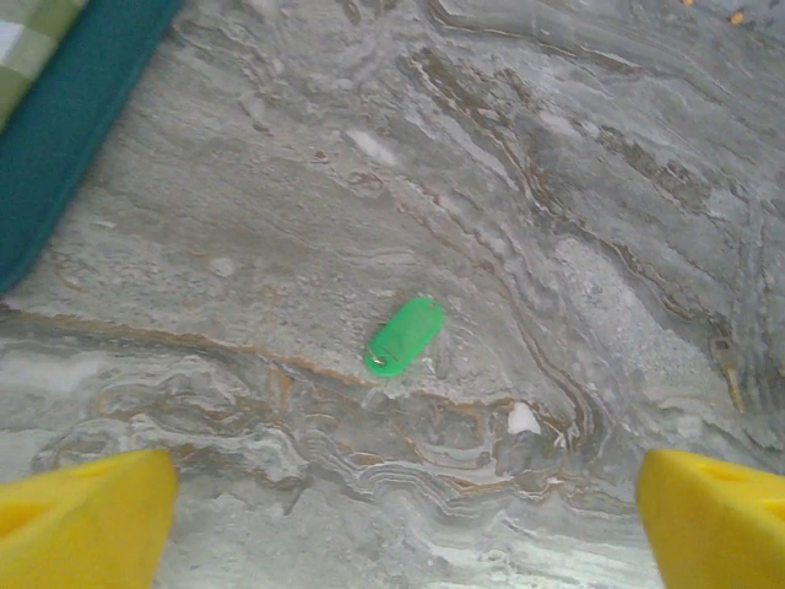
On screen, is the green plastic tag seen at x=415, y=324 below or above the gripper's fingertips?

above

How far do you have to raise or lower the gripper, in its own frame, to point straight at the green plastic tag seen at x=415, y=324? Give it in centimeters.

5.5 cm down

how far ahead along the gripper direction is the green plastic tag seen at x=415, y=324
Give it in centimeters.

15.9 cm

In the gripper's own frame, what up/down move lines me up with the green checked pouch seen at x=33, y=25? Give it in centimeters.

8.9 cm up

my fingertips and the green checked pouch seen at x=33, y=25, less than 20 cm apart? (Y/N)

N

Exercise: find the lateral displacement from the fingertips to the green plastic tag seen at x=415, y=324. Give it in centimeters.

0.6 cm to the right

